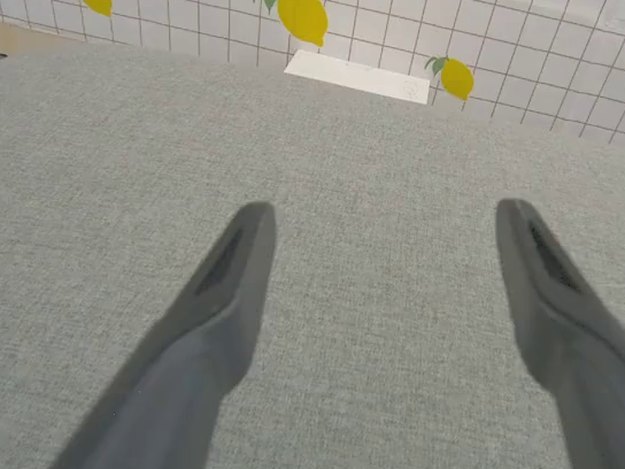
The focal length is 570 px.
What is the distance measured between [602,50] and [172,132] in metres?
0.71

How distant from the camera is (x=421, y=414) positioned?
7.64 inches

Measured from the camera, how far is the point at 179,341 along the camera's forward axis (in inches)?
3.11

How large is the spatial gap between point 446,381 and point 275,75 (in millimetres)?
265

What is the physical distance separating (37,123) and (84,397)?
179 millimetres

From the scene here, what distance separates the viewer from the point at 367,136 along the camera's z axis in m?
0.33

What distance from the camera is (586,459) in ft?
0.22

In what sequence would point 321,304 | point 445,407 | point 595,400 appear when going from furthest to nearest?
1. point 321,304
2. point 445,407
3. point 595,400

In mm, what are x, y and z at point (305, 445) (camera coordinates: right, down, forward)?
(-2, 66, 184)

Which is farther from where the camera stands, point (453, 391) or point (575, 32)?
point (575, 32)

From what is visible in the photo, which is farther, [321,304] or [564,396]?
[321,304]

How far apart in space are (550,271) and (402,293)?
0.487 feet

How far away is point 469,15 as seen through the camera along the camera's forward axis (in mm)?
779

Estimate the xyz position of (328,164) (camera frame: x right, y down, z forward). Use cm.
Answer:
(0.9, -3.7, 29.4)

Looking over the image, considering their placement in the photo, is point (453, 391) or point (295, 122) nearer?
point (453, 391)

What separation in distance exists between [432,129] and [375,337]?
6.77 inches

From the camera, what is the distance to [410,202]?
0.28 m

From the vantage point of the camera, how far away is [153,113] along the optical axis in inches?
12.66

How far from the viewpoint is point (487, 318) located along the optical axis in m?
0.23

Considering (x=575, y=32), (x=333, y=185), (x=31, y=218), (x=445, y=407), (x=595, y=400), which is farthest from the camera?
(x=575, y=32)

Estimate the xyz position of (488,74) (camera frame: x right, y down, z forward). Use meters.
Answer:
(0.276, -0.251, 0.833)

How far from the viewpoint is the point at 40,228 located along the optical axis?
246mm

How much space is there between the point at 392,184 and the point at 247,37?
684mm
